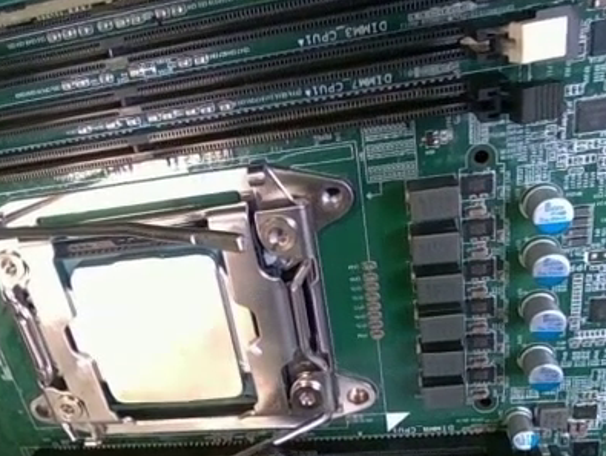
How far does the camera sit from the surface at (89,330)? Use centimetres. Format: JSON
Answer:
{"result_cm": 15.1}
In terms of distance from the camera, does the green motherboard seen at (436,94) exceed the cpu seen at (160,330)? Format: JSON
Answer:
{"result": false}
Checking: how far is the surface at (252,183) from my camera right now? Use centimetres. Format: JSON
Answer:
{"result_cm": 13.5}
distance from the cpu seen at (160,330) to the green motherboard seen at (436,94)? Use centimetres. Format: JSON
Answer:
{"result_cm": 8.4}
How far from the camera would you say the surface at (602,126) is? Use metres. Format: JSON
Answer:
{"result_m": 0.131}
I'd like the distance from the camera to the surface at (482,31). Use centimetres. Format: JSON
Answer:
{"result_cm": 11.2}
